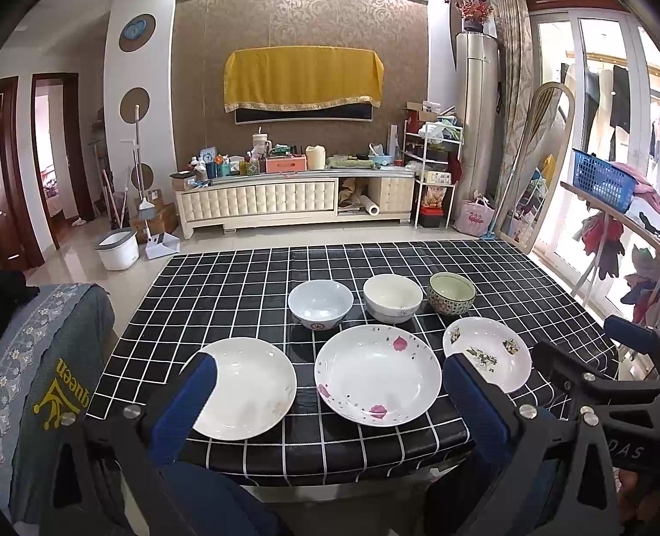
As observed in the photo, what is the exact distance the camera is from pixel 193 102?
1.576m

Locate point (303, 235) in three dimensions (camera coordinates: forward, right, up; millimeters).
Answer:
(1817, -179, 224)

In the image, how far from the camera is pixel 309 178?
172.6 centimetres

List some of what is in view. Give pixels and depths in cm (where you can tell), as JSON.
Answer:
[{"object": "plain white plate", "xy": [248, 386], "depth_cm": 35.3}, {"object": "green patterned bowl", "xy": [451, 293]}, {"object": "cream bowl", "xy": [393, 298], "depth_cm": 52.3}, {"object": "black checked tablecloth", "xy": [237, 288], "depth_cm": 57.6}, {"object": "pale blue bowl", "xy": [321, 303], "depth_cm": 49.9}, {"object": "TV cabinet", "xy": [294, 197], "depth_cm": 178.4}]

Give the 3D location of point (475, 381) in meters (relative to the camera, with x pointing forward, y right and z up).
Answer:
(0.082, 0.054, -0.042)

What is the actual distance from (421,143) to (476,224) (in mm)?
752

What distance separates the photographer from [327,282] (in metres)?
0.508

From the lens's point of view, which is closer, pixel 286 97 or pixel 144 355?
pixel 144 355

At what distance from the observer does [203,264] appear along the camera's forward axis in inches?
25.97

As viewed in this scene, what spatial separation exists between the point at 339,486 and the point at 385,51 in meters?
2.538

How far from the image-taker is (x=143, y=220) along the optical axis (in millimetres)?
1552

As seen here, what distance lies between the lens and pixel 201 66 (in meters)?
1.428

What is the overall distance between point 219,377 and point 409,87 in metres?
2.319

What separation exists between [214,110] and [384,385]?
2121 millimetres

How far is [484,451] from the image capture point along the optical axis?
0.208ft

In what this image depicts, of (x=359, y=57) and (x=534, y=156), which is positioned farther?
(x=534, y=156)

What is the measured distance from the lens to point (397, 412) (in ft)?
1.055

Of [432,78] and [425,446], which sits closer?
[425,446]
